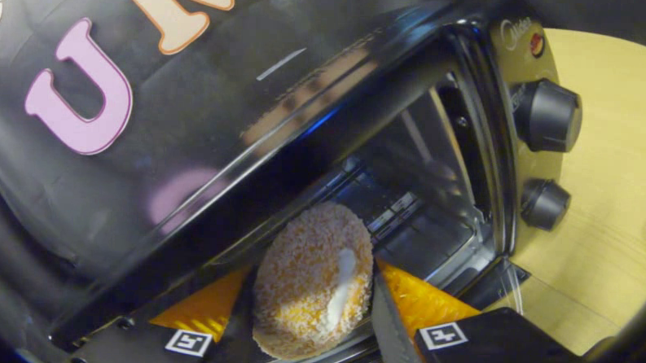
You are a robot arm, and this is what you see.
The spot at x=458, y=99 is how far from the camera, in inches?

3.2 in.

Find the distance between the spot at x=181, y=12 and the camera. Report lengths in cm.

37.2 cm.

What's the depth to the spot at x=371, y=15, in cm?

50.1 cm.

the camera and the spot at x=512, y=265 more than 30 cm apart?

No.

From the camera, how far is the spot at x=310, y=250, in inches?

4.8 in.

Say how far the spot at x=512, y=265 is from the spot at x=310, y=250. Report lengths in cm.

14.9 cm.

